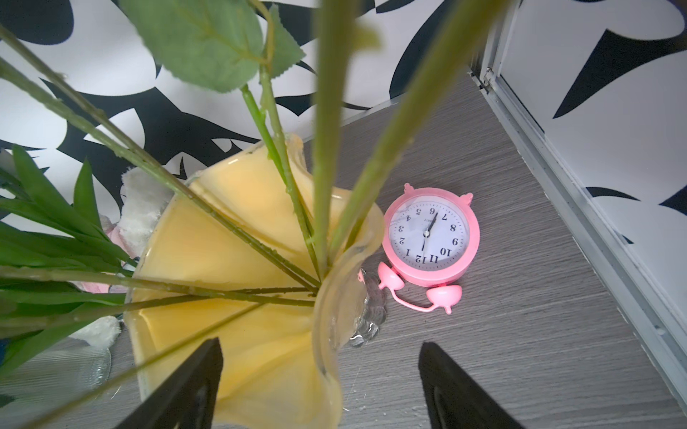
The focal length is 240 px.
Would the gripper have to move left or right to meet the vase at pixel (193, 254)?

Left

How far would the fingers have to move in a straight line to touch the pink alarm clock at pixel (433, 237)?

224 millimetres

How far does the TCP still need to travel forward to reach the level of the vase at pixel (193, 254)?

66 millimetres

